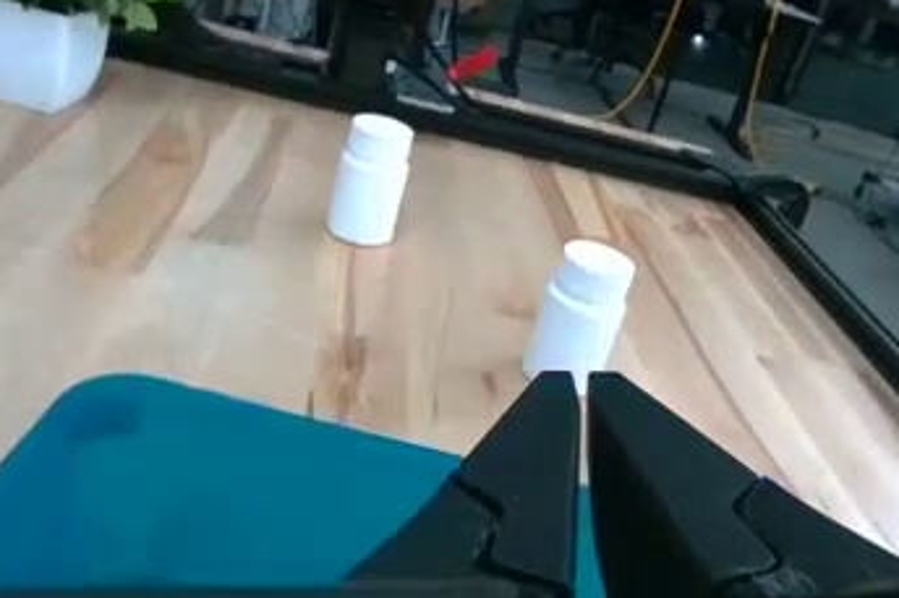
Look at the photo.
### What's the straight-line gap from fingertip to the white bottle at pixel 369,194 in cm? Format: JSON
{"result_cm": 40.2}

